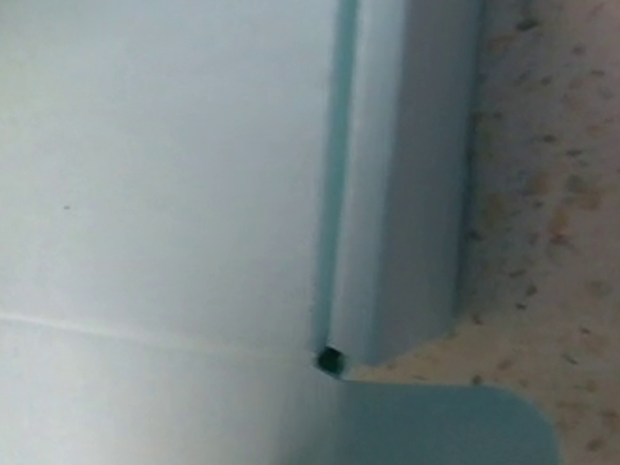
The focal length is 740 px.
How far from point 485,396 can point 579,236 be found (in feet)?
0.103

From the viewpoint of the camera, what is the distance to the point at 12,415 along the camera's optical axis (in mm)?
124

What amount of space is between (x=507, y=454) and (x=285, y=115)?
2.62 inches

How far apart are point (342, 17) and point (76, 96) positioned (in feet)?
0.147

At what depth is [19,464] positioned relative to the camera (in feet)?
0.404

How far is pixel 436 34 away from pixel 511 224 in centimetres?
3.5

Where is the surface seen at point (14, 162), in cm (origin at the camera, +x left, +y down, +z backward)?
(4.6, -1.1, -12.2)

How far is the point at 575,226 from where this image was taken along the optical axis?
0.118 meters

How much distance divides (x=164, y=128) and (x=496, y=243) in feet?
0.187

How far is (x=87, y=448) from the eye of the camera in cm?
11.5

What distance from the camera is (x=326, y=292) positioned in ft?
0.314

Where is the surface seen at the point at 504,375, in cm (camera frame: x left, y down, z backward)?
(-3.3, 2.5, -12.3)

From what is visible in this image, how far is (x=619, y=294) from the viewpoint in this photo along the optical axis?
11.4 centimetres

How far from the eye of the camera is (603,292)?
11.5cm

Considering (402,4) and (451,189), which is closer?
(402,4)

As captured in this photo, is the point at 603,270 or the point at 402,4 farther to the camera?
the point at 603,270

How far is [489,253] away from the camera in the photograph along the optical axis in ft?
0.409

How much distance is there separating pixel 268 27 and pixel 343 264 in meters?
0.033

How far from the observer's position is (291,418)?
9.9 cm

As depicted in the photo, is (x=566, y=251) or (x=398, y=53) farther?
(x=566, y=251)

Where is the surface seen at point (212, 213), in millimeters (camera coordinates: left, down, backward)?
(13, -2, -104)
